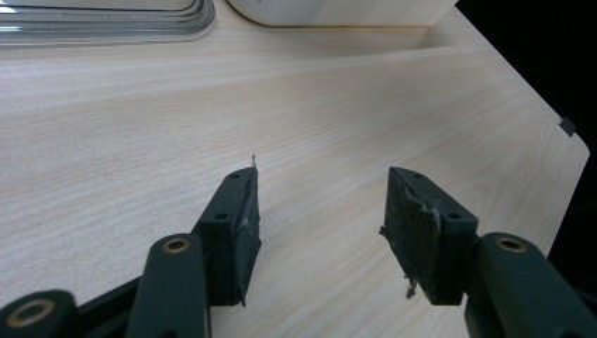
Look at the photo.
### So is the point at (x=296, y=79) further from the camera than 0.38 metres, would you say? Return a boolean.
false

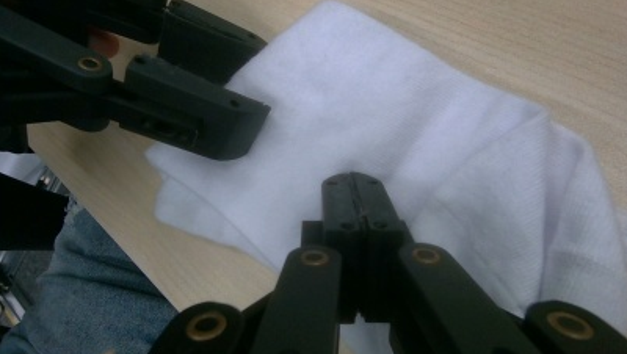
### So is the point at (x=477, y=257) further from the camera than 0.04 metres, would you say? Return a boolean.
true

